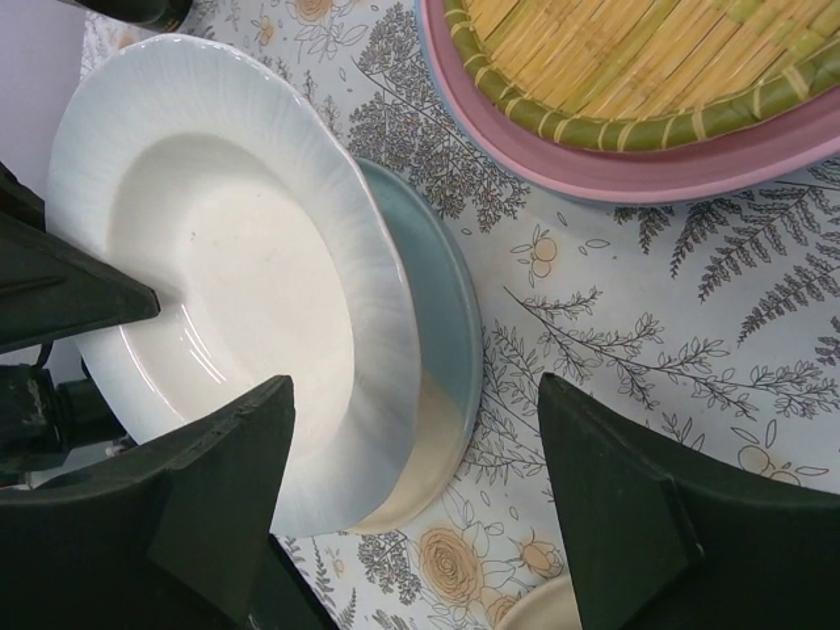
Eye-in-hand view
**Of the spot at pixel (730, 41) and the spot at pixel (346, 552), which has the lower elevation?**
the spot at pixel (346, 552)

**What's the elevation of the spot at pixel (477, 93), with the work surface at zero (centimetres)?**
2.8cm

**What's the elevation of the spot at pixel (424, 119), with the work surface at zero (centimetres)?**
0.0cm

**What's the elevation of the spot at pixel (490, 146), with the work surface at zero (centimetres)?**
3.4cm

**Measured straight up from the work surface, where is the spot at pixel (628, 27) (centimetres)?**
2.5cm

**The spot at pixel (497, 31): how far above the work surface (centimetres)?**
2.6cm

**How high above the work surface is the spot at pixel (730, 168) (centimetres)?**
3.8cm

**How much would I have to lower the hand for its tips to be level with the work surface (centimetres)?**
8.5cm

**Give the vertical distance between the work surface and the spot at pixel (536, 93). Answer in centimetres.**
2.9cm

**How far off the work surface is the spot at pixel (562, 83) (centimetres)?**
2.8cm

